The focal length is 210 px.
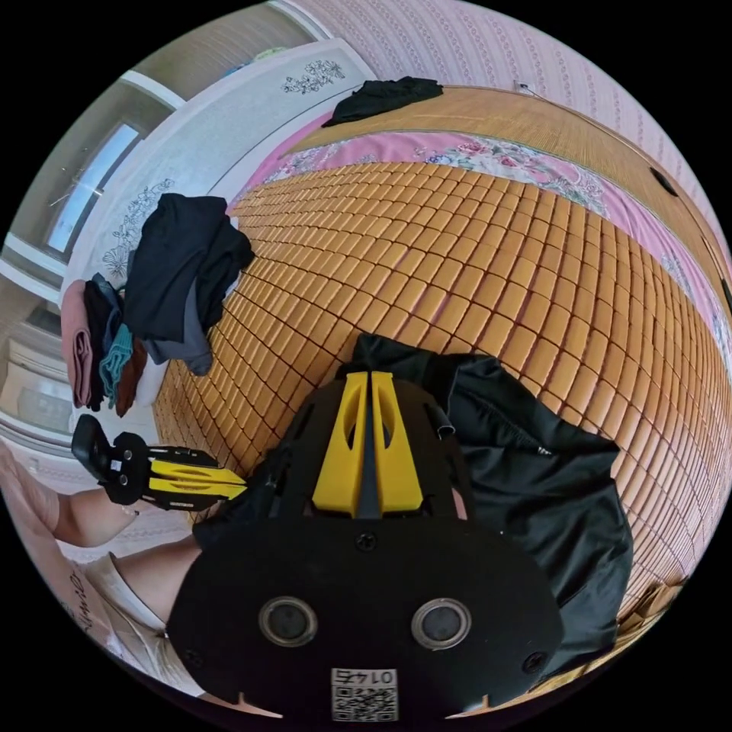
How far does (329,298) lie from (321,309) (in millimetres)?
16

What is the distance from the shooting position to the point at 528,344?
5.99 inches

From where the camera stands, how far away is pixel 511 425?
5.41 inches

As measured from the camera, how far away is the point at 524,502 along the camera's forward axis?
0.122 metres

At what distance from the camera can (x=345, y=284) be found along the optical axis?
23.8 cm

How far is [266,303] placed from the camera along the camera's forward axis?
0.283 meters

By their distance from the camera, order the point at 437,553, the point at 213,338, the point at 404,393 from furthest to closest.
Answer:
the point at 213,338 > the point at 404,393 > the point at 437,553

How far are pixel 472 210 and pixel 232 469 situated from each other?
0.463m

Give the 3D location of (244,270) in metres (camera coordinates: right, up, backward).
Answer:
(-0.232, 0.196, -0.341)

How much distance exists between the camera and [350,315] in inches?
8.86

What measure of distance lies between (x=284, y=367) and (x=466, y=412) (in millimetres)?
199

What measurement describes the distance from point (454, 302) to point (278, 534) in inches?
8.22

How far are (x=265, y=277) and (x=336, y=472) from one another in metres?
0.336

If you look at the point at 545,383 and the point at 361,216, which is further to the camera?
the point at 361,216

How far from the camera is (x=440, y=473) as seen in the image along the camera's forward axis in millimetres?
64

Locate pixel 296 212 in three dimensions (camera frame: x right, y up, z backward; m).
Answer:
(-0.137, 0.314, -0.335)

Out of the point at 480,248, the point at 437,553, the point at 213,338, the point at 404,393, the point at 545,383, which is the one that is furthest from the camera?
the point at 213,338

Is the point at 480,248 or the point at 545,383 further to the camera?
the point at 480,248

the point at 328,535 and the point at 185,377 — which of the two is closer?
the point at 328,535

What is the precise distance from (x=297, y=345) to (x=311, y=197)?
334mm

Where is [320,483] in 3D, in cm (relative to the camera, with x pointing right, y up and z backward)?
(-1.5, -3.5, -6.2)

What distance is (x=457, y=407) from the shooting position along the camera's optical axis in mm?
157

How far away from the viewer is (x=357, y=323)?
0.720 feet
